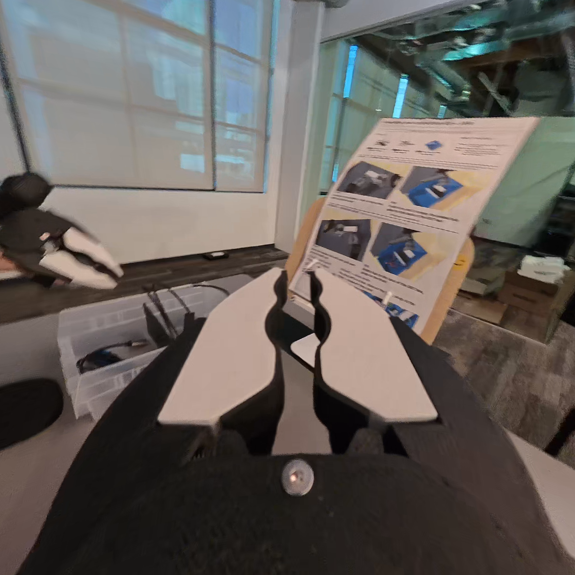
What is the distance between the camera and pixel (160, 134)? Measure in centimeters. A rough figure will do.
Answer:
approx. 269 centimeters
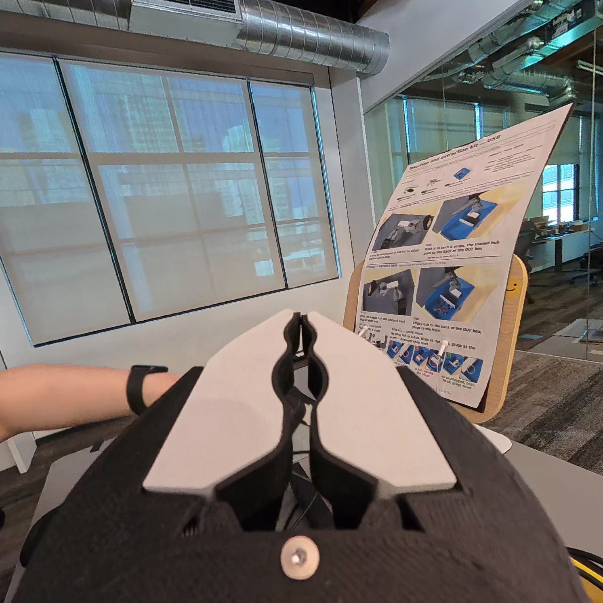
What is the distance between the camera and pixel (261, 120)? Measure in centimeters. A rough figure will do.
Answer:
approx. 342 centimeters
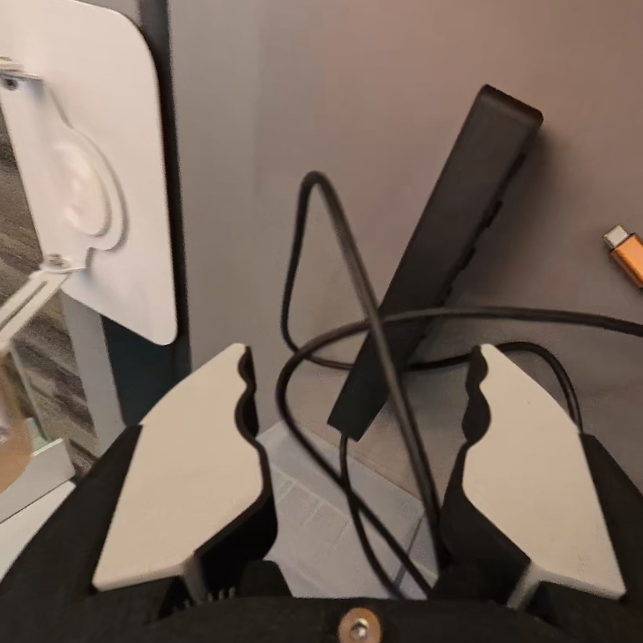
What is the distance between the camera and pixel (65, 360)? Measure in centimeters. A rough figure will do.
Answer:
approx. 229 centimeters
